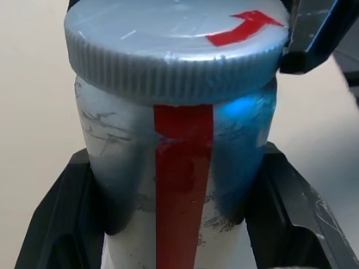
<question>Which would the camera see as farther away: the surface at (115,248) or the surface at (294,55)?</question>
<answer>The surface at (115,248)</answer>
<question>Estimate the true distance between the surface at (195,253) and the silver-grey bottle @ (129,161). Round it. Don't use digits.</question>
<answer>Four centimetres</answer>
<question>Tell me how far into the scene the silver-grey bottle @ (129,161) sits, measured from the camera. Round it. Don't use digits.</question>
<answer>Eight centimetres</answer>
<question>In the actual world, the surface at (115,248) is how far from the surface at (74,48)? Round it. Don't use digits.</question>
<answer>Seven centimetres</answer>
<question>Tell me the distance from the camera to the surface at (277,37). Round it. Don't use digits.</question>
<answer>Seven centimetres</answer>
